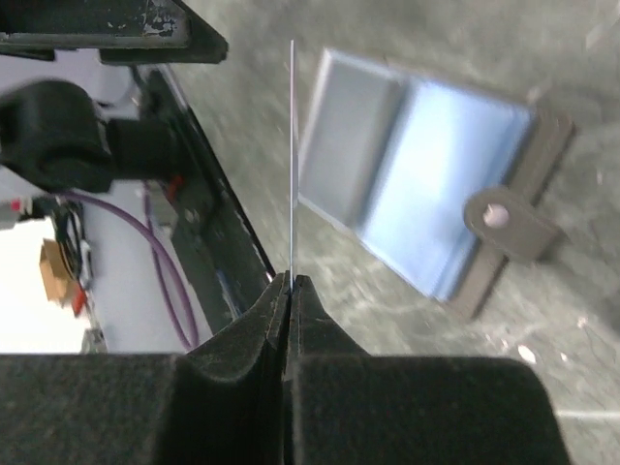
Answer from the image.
What distance separates the point at 586,276 from the camera? -> 17cm
What distance separates the point at 578,403 from the camera? -> 17cm
What distance separates the point at 583,137 from the camera? -> 16cm
What distance separates the point at 449,297 from the camera? -> 21cm
